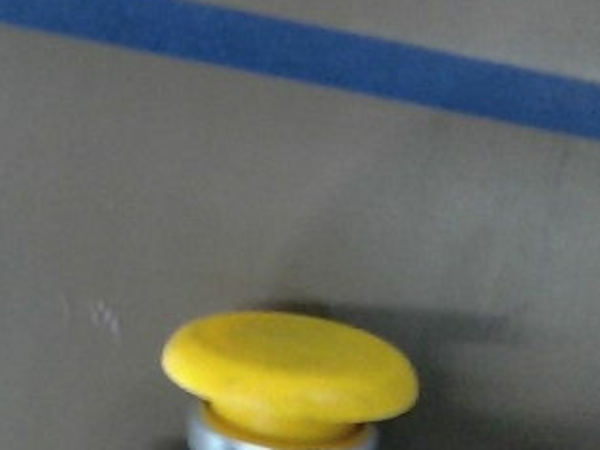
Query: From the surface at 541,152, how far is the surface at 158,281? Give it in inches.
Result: 2.9 in.
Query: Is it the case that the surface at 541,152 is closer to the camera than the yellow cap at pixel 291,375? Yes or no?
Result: No.
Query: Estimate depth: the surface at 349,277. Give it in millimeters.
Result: 165 mm.
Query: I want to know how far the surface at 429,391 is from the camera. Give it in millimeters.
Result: 170 mm.
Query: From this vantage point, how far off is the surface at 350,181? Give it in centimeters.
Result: 16.2 cm.
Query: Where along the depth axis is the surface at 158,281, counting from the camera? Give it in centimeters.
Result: 15.9 cm.
